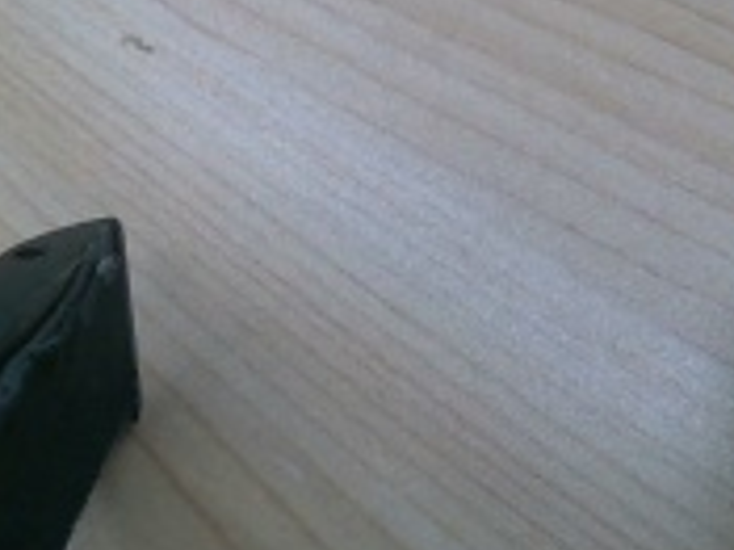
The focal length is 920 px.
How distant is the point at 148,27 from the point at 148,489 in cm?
6.4

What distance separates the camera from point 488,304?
0.11 m

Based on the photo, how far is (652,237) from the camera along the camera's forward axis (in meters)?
0.11

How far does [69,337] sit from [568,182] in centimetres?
6.6

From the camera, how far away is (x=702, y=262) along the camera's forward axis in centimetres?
11.1

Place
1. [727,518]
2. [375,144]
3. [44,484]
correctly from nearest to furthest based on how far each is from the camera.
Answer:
[44,484]
[727,518]
[375,144]

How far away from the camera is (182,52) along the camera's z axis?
126 millimetres

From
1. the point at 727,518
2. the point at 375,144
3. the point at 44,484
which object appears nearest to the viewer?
the point at 44,484

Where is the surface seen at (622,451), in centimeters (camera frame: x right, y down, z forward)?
(2.9, 1.9, 10.2)

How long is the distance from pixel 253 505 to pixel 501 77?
64mm

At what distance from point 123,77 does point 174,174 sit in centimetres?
1.8

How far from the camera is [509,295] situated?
0.360 feet

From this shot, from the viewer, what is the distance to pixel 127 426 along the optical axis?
10.3 cm

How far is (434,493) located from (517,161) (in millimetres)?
43

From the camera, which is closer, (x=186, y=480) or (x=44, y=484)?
(x=44, y=484)

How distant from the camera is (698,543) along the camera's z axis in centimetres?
9.8

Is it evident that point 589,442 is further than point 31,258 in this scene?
Yes

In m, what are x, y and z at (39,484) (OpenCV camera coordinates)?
(-0.024, 0.015, 0.070)

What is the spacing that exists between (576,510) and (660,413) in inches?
0.59

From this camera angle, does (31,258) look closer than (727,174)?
Yes

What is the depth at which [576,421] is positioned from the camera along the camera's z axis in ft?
0.34

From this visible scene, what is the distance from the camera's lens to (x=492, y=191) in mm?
116

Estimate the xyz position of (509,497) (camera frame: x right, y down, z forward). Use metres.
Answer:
(0.016, 0.024, 0.100)
